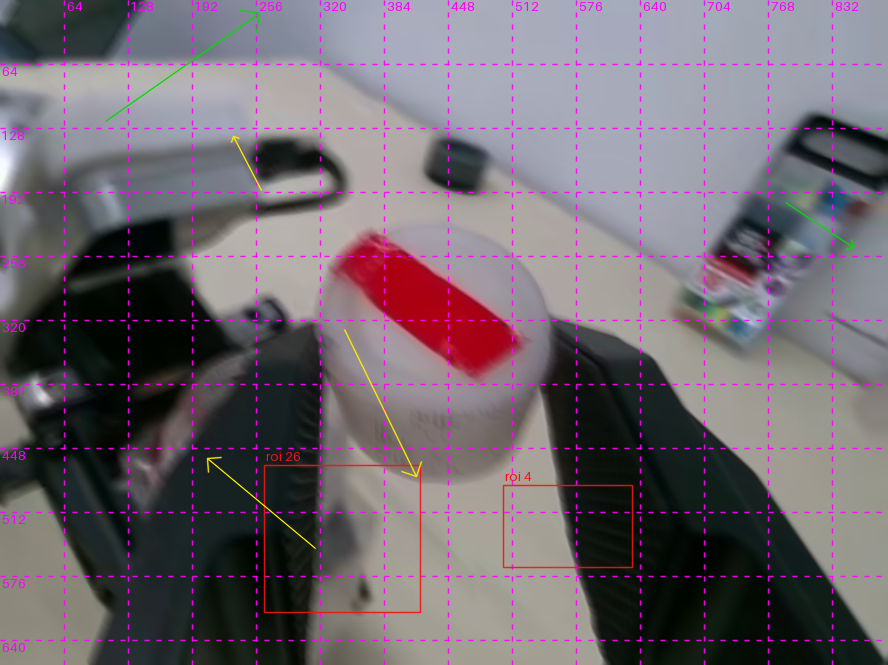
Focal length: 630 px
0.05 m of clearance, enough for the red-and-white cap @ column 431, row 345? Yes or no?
yes

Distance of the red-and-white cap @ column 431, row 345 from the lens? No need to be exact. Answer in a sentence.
The red-and-white cap @ column 431, row 345 lies at roughly 0.09 m from the camera.

